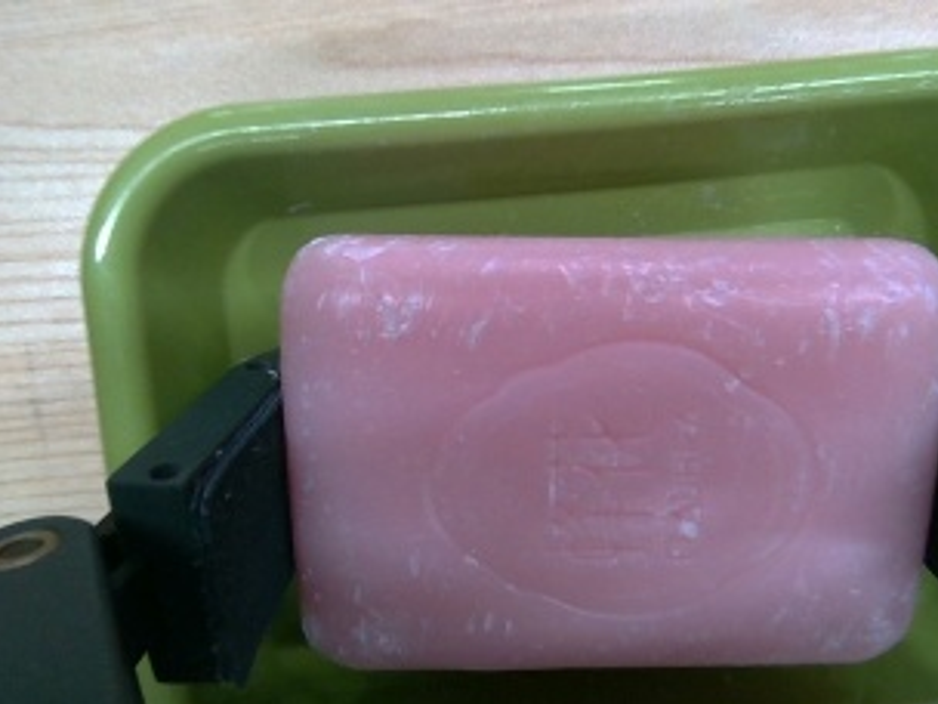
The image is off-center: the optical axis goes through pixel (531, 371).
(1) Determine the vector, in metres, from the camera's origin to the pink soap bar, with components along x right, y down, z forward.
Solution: (0.009, 0.008, 0.073)
